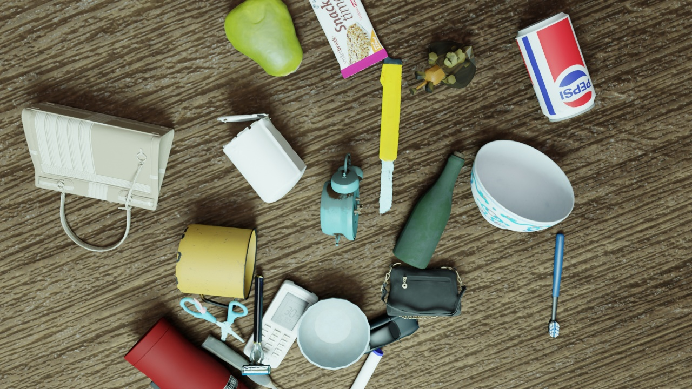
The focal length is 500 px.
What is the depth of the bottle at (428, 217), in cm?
71.7
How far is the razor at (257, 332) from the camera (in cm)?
73.2
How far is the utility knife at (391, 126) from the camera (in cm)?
71.1
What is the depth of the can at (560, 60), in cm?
67.8
